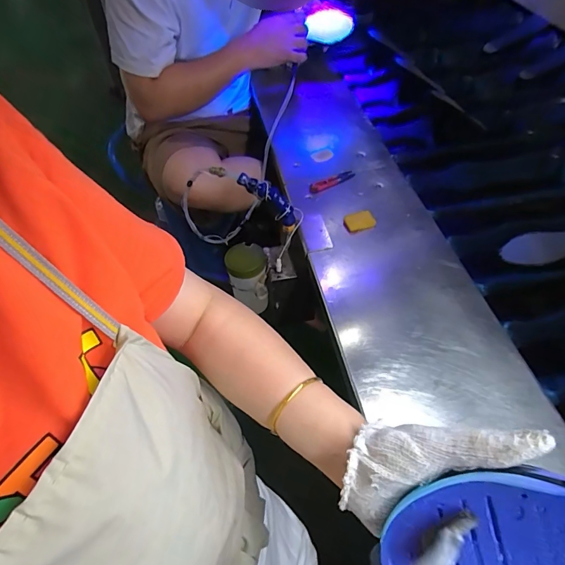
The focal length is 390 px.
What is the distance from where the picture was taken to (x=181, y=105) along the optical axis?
84.1 centimetres

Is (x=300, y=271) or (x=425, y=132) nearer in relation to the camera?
(x=300, y=271)

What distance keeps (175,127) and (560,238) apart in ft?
2.790

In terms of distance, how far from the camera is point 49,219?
19.4 cm

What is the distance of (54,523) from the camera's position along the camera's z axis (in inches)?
6.00

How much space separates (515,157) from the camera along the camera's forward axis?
0.920 metres

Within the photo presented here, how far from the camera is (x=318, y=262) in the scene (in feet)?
2.228

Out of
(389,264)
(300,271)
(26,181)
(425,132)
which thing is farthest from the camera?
(425,132)

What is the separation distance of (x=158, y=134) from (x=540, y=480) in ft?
3.277

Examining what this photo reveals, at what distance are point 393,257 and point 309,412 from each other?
0.430 meters

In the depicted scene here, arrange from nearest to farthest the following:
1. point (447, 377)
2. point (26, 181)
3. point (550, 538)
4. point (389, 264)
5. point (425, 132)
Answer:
1. point (26, 181)
2. point (550, 538)
3. point (447, 377)
4. point (389, 264)
5. point (425, 132)

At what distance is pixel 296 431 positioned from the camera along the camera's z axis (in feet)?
1.043

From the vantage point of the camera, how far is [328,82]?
1.054 m

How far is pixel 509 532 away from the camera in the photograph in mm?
231

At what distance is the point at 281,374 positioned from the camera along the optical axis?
1.085ft

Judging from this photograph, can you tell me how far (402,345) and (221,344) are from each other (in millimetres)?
323

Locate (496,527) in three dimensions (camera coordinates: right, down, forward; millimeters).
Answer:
(129, 148, 236)

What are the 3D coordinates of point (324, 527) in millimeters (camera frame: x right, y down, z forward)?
(62, 365, 570)

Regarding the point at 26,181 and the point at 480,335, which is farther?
the point at 480,335

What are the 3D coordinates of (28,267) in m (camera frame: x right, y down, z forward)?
(-0.126, -0.007, 0.189)

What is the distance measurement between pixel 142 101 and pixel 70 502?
859 mm

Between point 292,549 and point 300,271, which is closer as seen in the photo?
point 292,549

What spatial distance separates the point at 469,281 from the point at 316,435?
1.445ft
